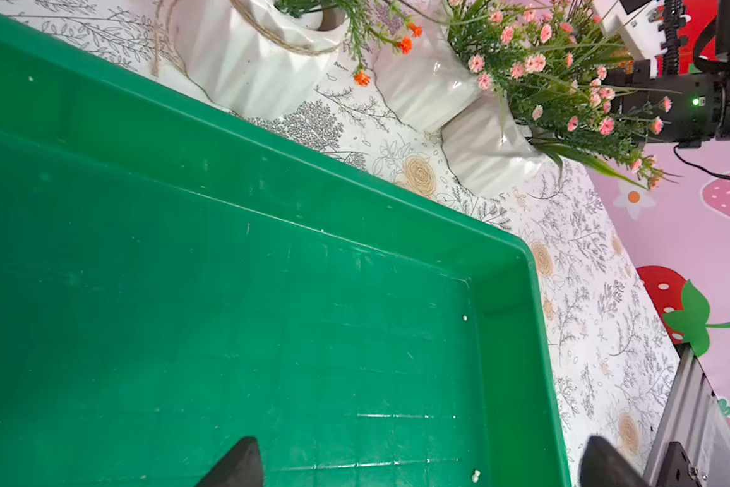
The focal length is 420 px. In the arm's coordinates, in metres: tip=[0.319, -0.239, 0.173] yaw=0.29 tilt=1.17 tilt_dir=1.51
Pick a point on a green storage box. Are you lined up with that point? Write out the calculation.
Green storage box: at (124, 285)
Spot straight below the gripper: (213, 481)
Gap right in the picture: about -0.061 m
Gap up in the picture: about 0.075 m
Picture right, in the arm's axes = (cos(yaw), sin(yaw)) = (cos(0.29), sin(0.29)) = (0.958, 0.286)
Picture up, in the arm's axes = (-sin(yaw), cos(yaw)) = (-0.286, 0.958)
Move = gap right * picture right + gap up * picture up = -0.061 * (0.958, 0.286) + 0.075 * (-0.286, 0.958) = (-0.080, 0.054) m
New position = tip + move = (0.319, -0.239) + (-0.080, 0.054) = (0.239, -0.185) m
Distance to move = sqrt((-0.080)^2 + 0.054^2) = 0.097 m
Lined up (within 0.02 m)? 0.097 >= 0.02, so no
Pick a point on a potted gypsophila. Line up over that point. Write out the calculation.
Potted gypsophila: at (267, 14)
Spot straight below the gripper: (213, 481)
Gap right in the picture: about -0.048 m, ignoring height (the point only appears right of the landing spot because of the viewpoint)
Gap up in the picture: about 0.201 m
Picture right, in the arm's axes = (cos(yaw), sin(yaw)) = (cos(0.29), sin(0.29)) = (0.958, 0.286)
Picture up, in the arm's axes = (-sin(yaw), cos(yaw)) = (-0.286, 0.958)
Move = gap right * picture right + gap up * picture up = -0.048 * (0.958, 0.286) + 0.201 * (-0.286, 0.958) = (-0.103, 0.179) m
New position = tip + move = (0.319, -0.239) + (-0.103, 0.179) = (0.216, -0.060) m
Distance to move = sqrt((-0.103)^2 + 0.179^2) = 0.207 m
Lined up before moving (within 0.02 m)? 0.207 >= 0.02, so no
